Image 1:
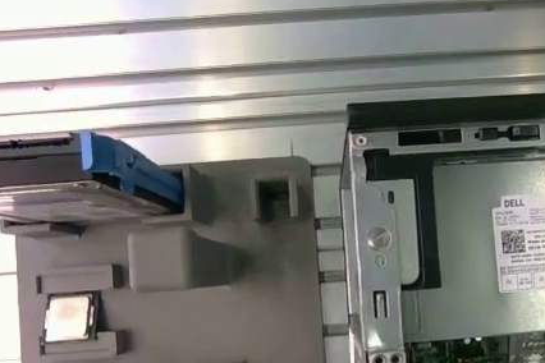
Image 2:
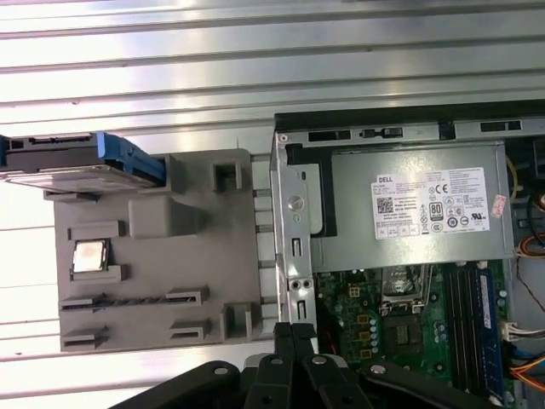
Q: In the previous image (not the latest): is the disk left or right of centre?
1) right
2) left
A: 2
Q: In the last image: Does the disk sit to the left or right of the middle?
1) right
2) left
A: 2
